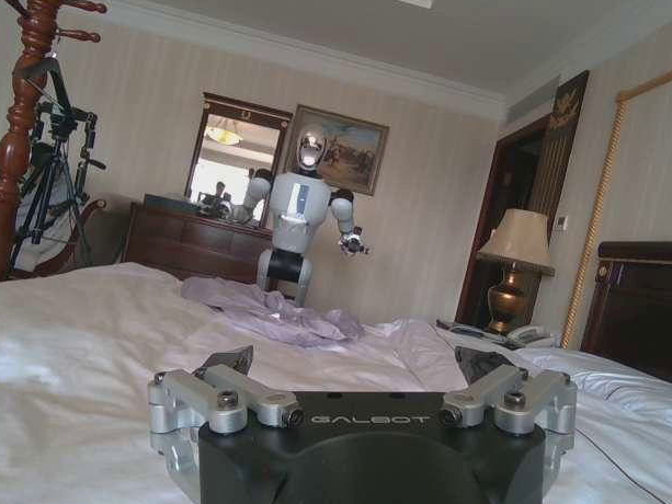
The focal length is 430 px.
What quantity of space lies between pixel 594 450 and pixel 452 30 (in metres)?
2.965

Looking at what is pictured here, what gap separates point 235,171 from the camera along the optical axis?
3.575 metres

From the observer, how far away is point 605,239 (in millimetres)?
2106

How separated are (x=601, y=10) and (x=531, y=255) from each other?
144.3cm

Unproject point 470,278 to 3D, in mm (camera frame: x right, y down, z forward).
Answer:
(1153, 231, 3670)

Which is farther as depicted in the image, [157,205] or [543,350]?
[157,205]

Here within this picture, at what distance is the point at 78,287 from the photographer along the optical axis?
116.1cm

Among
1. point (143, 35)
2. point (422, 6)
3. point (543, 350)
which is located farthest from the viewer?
point (143, 35)

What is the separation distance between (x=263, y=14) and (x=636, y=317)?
3.156m

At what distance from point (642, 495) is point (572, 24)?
285.1cm

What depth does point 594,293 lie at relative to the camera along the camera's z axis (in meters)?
1.978

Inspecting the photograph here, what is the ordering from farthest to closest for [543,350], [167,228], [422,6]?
[167,228] > [422,6] > [543,350]

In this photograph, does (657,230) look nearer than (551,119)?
Yes

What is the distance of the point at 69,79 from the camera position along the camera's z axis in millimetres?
3523

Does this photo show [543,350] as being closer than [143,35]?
Yes

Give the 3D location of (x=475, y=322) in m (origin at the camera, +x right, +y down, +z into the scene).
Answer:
(1.188, 0.605, 3.657)

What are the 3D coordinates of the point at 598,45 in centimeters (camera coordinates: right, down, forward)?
(155.2, -122.5, 253.7)

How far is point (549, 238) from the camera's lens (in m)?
2.589

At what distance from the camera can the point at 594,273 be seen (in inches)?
83.64

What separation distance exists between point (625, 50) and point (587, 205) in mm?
851

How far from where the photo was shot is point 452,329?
7.460ft

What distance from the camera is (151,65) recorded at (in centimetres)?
355.9

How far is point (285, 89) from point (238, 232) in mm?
1351
